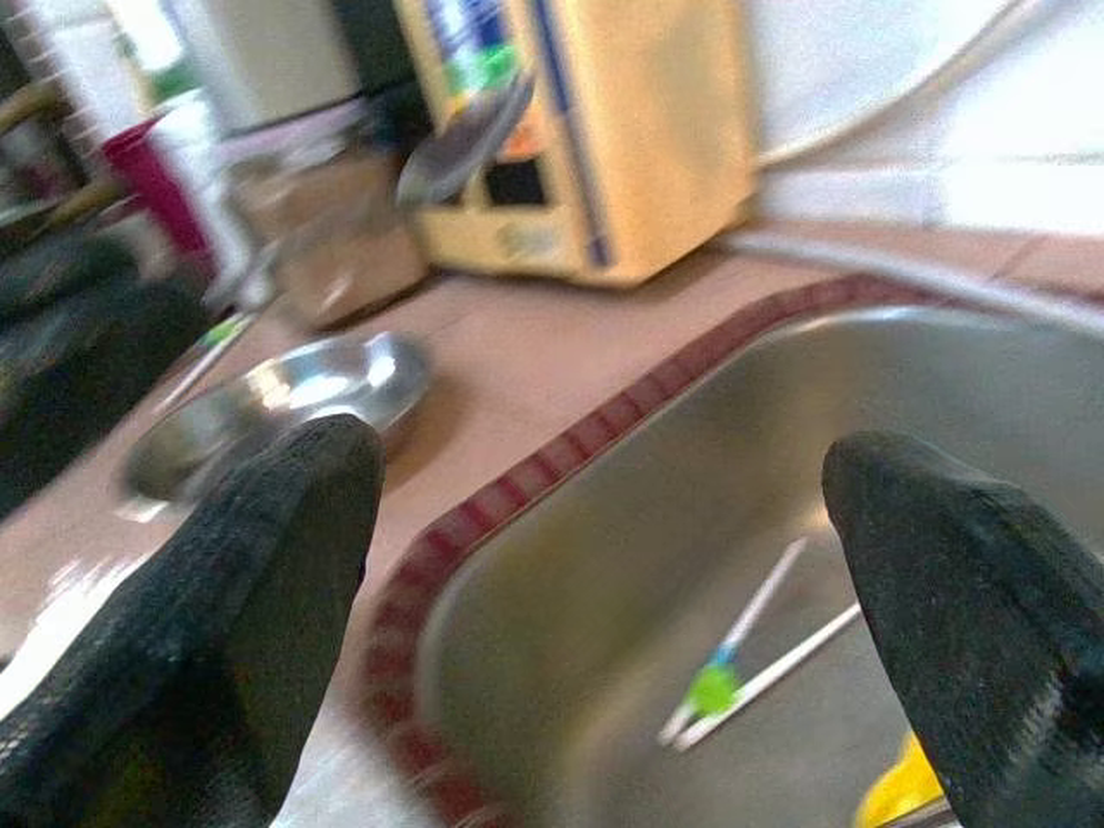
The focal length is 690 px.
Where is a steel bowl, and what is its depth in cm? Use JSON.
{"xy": [373, 380], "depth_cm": 39.5}
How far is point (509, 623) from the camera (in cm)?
29.5
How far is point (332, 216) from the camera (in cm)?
48.3
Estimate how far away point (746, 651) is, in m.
0.372
